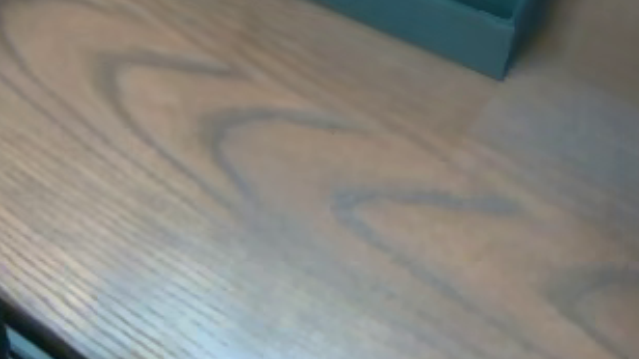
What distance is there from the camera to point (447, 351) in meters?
0.392

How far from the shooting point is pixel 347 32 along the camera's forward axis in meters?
0.447

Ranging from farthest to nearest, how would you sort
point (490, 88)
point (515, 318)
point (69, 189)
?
1. point (69, 189)
2. point (490, 88)
3. point (515, 318)

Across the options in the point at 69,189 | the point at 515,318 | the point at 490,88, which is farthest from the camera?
the point at 69,189

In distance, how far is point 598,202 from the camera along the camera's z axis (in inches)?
15.65

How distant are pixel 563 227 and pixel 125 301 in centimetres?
26.8

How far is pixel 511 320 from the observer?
1.281ft

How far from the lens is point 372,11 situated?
41.6 cm

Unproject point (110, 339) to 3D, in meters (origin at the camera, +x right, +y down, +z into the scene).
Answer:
(-0.127, 0.096, 0.423)

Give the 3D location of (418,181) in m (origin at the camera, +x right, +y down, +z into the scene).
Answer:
(0.061, 0.000, 0.416)

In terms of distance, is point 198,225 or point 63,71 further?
point 63,71

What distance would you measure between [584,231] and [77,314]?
31.0cm

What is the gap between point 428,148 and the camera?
420 mm

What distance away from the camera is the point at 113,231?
1.441 feet

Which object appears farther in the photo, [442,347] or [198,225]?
[198,225]

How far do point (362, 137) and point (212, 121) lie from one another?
0.329 ft

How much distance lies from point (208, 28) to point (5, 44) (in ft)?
0.509

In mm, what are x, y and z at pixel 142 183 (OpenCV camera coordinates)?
(-116, 2, 444)

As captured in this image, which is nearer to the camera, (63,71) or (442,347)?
(442,347)

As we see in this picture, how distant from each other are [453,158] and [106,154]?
228mm

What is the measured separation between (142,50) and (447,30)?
0.706ft

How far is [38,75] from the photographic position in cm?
47.5

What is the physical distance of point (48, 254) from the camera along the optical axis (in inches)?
17.40
